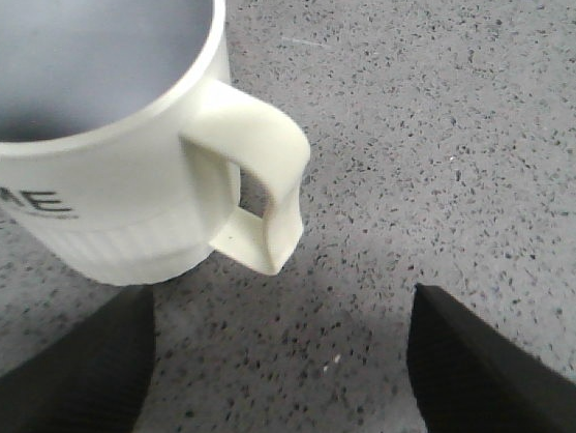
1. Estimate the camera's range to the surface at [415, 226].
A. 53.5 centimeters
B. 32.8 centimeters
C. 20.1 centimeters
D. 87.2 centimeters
C. 20.1 centimeters
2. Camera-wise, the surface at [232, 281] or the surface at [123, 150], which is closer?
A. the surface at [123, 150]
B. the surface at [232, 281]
A. the surface at [123, 150]
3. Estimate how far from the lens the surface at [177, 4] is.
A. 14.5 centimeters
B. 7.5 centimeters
A. 14.5 centimeters
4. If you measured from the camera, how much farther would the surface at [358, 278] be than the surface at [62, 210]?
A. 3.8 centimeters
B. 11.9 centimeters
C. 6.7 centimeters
C. 6.7 centimeters
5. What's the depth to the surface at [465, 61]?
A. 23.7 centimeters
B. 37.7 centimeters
A. 23.7 centimeters
